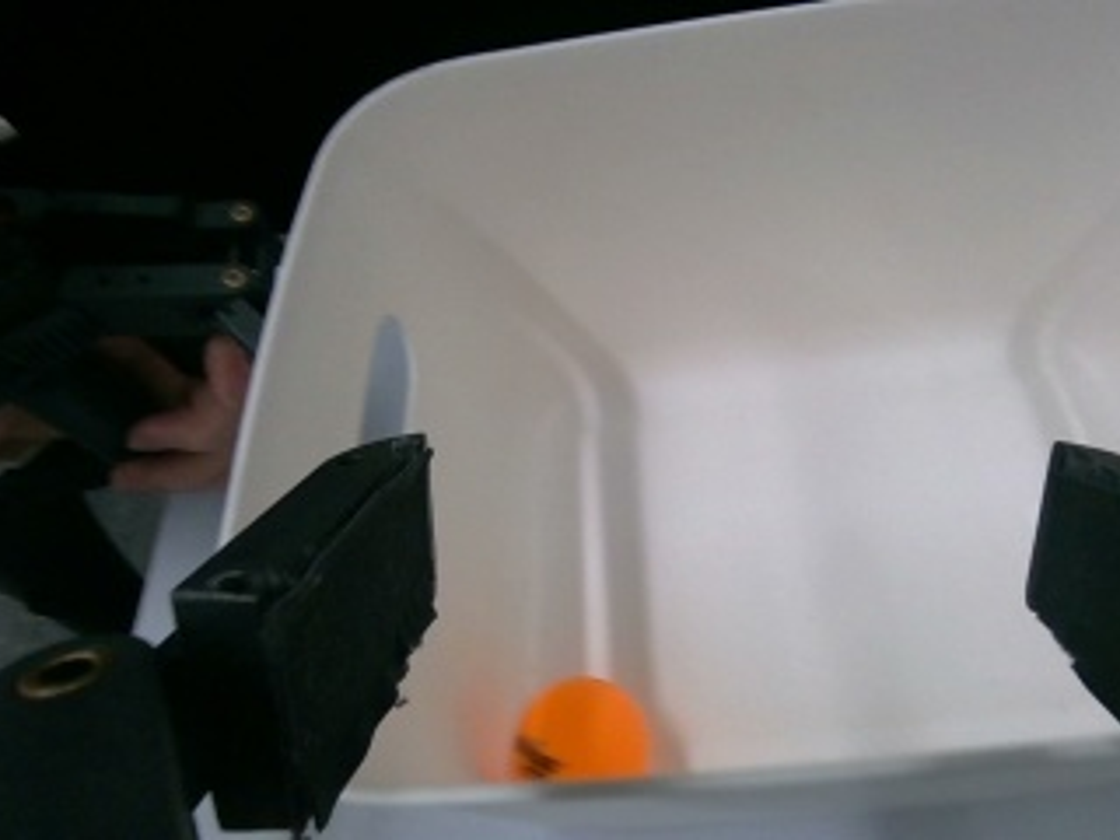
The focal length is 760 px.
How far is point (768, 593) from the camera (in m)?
0.270
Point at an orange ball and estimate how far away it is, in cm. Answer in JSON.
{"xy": [582, 743], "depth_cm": 24.3}
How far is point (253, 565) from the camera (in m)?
0.065
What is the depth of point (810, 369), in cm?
30.9
